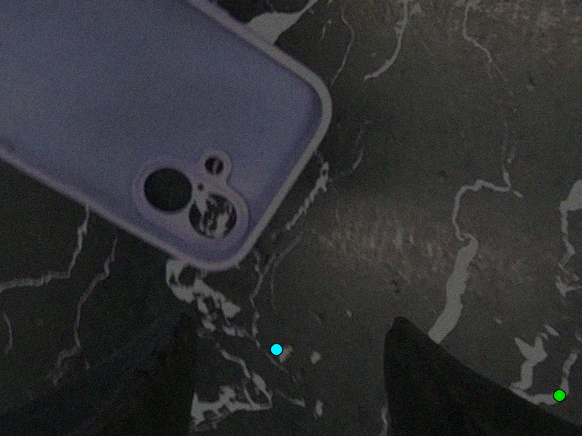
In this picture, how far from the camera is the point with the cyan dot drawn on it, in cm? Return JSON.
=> {"answer_cm": 24}
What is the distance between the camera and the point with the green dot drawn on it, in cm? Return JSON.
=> {"answer_cm": 24}
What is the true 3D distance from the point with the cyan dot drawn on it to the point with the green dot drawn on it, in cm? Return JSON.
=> {"answer_cm": 11}
